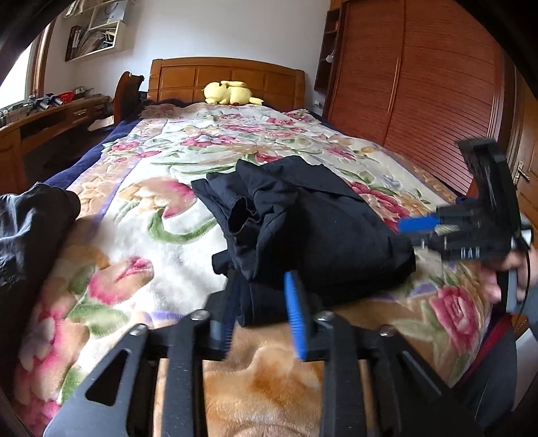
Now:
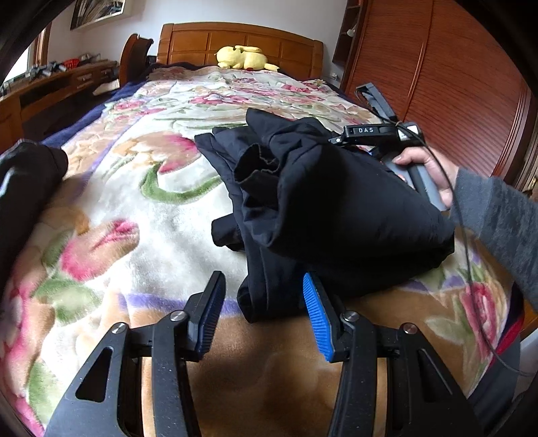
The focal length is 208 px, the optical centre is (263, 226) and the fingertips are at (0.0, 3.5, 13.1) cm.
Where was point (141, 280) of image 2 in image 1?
[160, 302]
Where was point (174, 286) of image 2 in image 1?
[186, 305]
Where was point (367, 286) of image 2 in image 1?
[339, 297]
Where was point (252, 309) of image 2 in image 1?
[243, 318]
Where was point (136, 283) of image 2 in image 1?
[157, 304]
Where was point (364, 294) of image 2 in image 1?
[338, 303]
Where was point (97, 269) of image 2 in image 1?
[122, 295]
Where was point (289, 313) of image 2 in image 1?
[273, 320]
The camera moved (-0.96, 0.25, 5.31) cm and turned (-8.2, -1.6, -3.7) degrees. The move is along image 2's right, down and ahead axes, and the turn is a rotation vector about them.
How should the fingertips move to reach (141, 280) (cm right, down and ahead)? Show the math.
Match in image 1: (160, 302)
Lens distortion: significant, but it mostly cancels in the depth
With the camera's turn undone = (160, 302) rotated by (8.2, 1.6, 3.7) degrees = (167, 263)
Disparity in x = 167 - 141 = 26 px
Pixels from centre = 167 - 263 = -96 px
Depth = (focal length × move right - pixels from centre × move ahead) / disparity = (208 × (-0.96) - (-96) × 5.31) / 26 = (-199.68 - (-509.76)) / 26 = 310.08 / 26 = 11.9 cm
Right of the camera ≈ -8.2 cm
Down from the camera ≈ 3.6 cm
Offset = (right, down, depth) - fingertips = (-8.2, 3.6, 11.9) - (0.0, 3.5, 13.1) = (-8.2, 0.1, -1.2) cm
Between the fingers? no
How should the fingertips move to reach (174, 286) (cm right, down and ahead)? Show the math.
Match in image 1: (186, 305)
Lens distortion: too large to triangulate
Estimated depth ≈ 12.3 cm
Right of the camera ≈ -5.8 cm
Down from the camera ≈ 4.0 cm
Offset = (right, down, depth) - fingertips = (-5.8, 4.0, 12.3) - (0.0, 3.5, 13.1) = (-5.8, 0.5, -0.8) cm
Between the fingers? no
